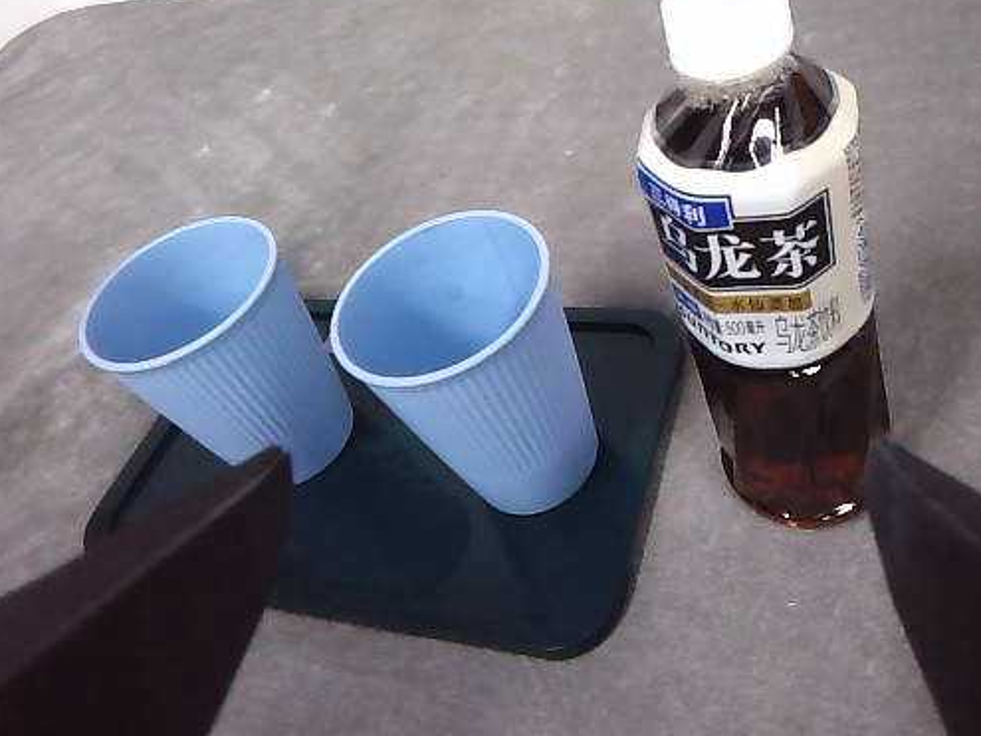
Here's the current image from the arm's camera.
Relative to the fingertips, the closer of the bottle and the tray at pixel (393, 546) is the bottle.
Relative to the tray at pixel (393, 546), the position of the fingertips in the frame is higher.
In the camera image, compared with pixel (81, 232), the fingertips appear lower.
